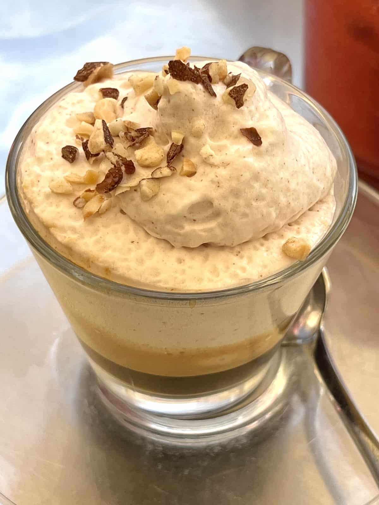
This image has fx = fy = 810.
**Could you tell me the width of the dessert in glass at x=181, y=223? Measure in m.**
0.073 metres

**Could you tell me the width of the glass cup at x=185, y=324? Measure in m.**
0.069 metres

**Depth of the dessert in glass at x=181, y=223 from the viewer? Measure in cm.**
15.2 centimetres

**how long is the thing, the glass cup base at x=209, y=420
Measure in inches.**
1.7 inches

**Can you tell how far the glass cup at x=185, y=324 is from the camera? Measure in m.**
0.157 metres

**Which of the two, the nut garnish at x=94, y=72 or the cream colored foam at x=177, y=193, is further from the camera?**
The nut garnish

